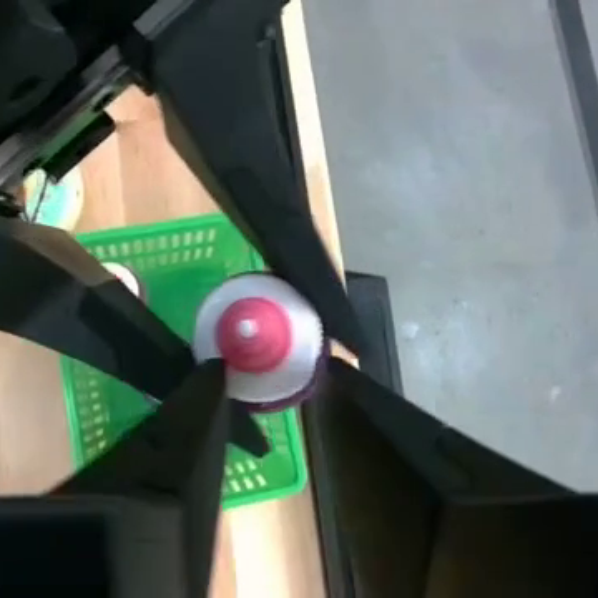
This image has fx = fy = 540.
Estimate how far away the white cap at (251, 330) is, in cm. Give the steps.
Real size ≈ 2.8 cm
Opposite edges: (216, 289), (307, 394)
Apparent size = √((307 - 216)² + (394 - 289)²) = 139 px
Depth = focal length × real size / apparent size = 540 × 2.8 / 139 = 10.9 cm
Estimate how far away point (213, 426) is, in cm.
7.7
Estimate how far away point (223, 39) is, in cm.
8.9
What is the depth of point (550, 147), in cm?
136.5
